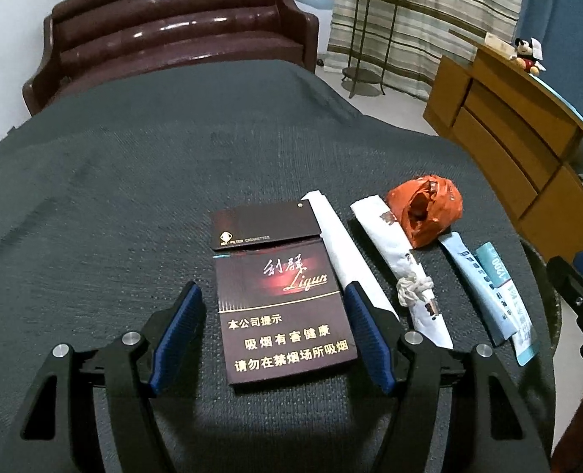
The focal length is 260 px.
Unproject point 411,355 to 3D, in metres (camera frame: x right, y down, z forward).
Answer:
(0.039, 0.038, 0.071)

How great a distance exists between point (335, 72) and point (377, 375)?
2.25 m

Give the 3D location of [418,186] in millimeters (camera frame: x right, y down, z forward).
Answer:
(76, -29, 140)

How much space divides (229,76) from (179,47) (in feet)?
4.76

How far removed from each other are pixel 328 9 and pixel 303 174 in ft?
7.28

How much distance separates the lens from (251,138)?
21.0 centimetres

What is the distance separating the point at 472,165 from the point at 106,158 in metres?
0.36

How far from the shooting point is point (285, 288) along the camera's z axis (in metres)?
0.12

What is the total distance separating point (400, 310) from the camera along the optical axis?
13.4 centimetres

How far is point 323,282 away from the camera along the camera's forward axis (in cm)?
11.9

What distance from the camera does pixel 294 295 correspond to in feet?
0.38

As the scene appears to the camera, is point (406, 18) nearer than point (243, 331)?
No

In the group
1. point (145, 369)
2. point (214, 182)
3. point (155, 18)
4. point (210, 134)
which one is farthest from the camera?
point (155, 18)

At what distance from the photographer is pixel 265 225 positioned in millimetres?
133

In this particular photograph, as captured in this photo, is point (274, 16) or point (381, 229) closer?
point (381, 229)

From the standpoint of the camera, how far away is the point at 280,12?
1.36 meters

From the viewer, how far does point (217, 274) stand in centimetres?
11.7

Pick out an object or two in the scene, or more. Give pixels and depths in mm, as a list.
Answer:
- white paper sleeve (342, 244): 146 mm
- white chopstick wrapper (401, 269): 132 mm
- crumpled orange bag (426, 210): 141 mm
- dark cigarette pack (280, 295): 114 mm
- brown leather sofa (172, 28): 1205 mm
- grey-covered table (105, 202): 159 mm
